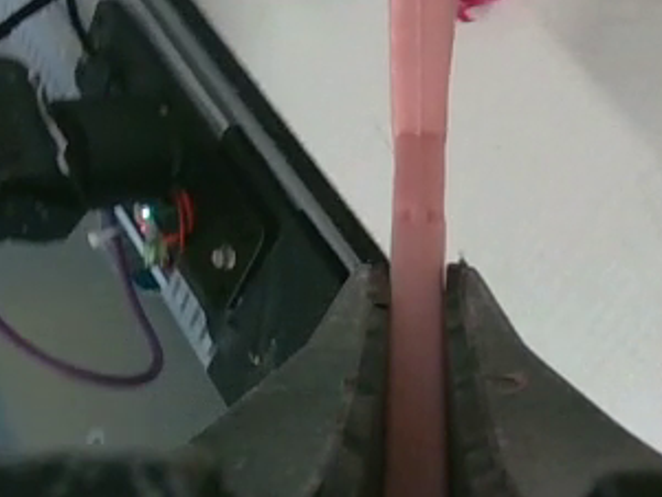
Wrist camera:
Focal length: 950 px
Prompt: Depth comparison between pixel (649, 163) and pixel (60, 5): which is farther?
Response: pixel (60, 5)

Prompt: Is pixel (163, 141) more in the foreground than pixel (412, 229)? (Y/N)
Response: N

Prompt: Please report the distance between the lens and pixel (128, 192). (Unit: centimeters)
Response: 52.5 centimetres

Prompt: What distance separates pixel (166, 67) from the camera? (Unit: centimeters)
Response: 54.6 centimetres

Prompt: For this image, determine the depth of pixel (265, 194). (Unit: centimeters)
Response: 49.7 centimetres

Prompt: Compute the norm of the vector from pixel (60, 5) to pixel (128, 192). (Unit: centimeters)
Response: 16.4 centimetres

